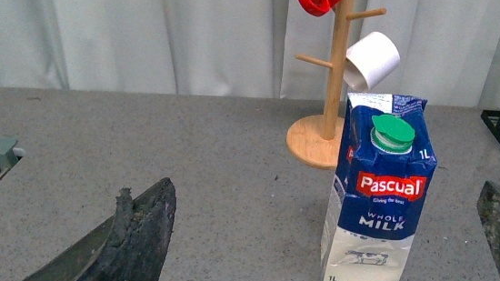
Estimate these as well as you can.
the cup at (x=373, y=58) real width: 84 mm
